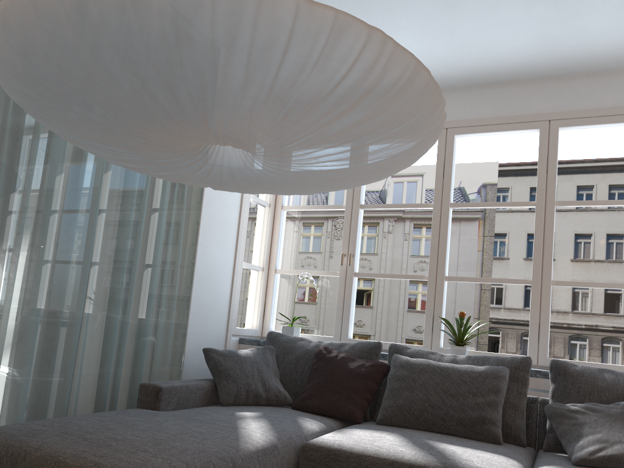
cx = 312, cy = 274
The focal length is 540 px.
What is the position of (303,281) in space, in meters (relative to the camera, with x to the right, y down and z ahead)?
(-0.07, 0.05, 4.10)

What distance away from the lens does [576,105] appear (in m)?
3.59

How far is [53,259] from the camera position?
8.52 ft

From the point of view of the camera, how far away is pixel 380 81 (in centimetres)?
137

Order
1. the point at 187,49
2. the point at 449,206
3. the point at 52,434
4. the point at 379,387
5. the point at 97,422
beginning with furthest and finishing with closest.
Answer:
the point at 449,206, the point at 379,387, the point at 97,422, the point at 52,434, the point at 187,49

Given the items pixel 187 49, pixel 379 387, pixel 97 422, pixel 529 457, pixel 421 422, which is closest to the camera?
pixel 187 49

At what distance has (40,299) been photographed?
2543 millimetres

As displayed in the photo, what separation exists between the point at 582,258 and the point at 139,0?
58179 mm

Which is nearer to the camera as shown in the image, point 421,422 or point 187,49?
point 187,49

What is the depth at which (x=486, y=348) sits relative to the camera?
55.8 m

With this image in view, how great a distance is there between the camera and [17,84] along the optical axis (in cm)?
154

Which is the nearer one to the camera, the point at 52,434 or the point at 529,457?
the point at 52,434

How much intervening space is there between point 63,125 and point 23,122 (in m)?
0.91

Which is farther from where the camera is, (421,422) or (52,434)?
(421,422)

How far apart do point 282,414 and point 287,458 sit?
1.91 feet

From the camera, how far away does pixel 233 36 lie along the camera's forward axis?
1.21 m

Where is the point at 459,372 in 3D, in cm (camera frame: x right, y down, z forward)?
(80, 53, 293)

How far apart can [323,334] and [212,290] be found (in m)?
61.5

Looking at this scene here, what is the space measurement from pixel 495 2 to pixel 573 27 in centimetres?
53

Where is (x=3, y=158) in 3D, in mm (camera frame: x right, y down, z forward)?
(-1346, -508, 2351)

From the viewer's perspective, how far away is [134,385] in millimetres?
3120

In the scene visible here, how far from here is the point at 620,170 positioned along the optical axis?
5129cm

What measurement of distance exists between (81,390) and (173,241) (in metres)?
1.05
